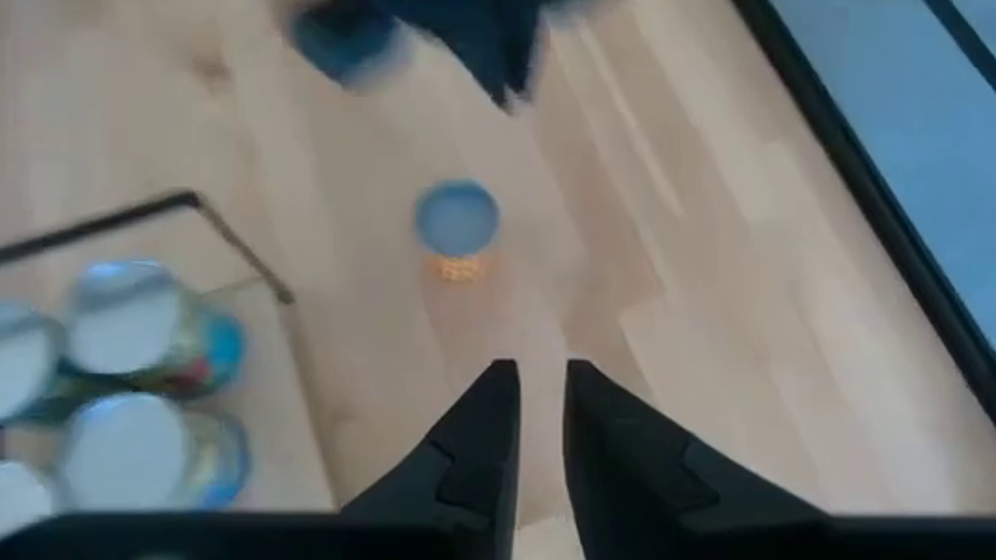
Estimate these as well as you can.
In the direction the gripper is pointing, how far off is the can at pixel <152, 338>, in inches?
about 8.1 in
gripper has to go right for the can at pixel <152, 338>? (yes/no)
no
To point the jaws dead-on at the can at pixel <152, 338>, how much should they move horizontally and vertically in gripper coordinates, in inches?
left: 7.8 in, down: 3.5 in
